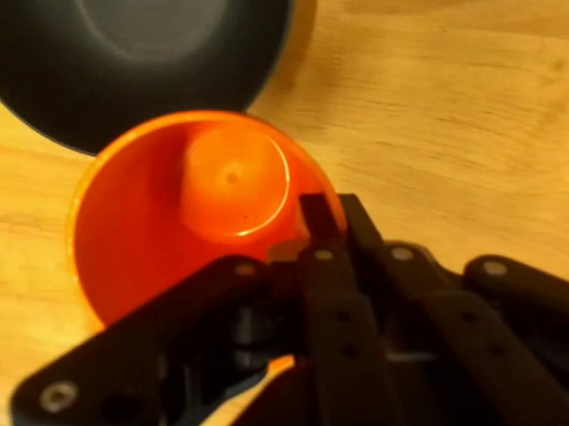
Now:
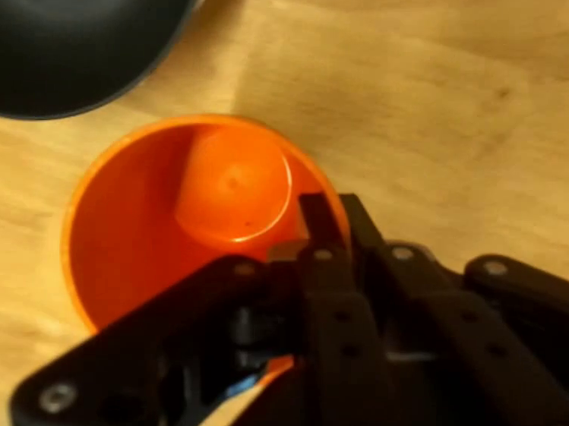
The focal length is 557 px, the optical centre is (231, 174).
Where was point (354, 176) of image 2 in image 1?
[430, 158]
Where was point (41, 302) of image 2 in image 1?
hidden
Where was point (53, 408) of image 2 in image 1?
on the gripper
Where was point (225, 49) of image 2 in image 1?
[299, 64]
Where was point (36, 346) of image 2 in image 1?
hidden
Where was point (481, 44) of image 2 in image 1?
[534, 25]
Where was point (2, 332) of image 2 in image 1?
hidden
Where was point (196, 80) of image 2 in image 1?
[276, 95]
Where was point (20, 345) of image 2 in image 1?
hidden
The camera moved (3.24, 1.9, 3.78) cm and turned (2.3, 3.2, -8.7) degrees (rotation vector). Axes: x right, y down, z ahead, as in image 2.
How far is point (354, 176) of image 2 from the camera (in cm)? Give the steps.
In image 1: (430, 158)
Lens distortion: small
Without the rotation = (430, 158) rotated by (-2.3, -3.2, 8.7) degrees = (394, 208)
Parallax in x = 394 - 354 = 40 px
Pixels from centre = 394 - 231 = 163 px
Depth = (focal length * move right - pixels from centre * move ahead) / parallax = (557 * 3.24 - 163 * 3.78) / 40 = (1804.68 - 616.14) / 40 = 1188.54 / 40 = 29.7 cm
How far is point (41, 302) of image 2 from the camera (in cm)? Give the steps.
In image 1: hidden, so can't triangulate
Depth by eye ~ 35.6 cm
